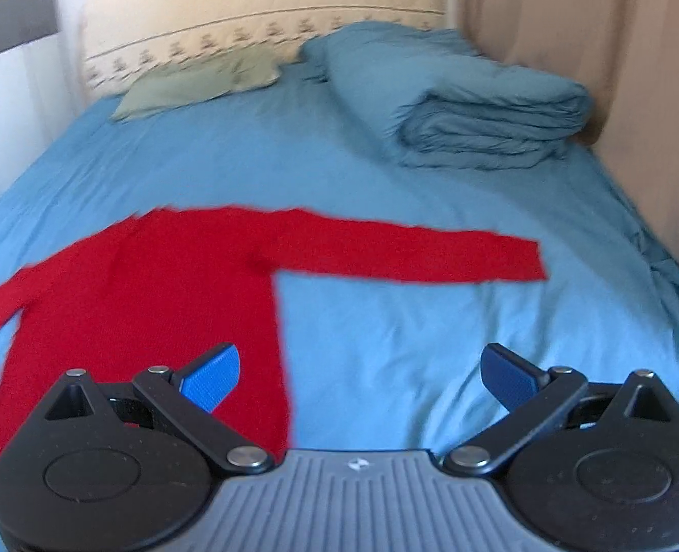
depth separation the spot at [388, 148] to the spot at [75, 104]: 73.0 cm
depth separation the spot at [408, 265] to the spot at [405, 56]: 20.9 cm
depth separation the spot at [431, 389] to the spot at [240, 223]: 24.4 cm
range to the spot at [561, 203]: 59.5 cm
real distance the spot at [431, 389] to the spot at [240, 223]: 40.6 cm
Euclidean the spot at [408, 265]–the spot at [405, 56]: 50.8 cm
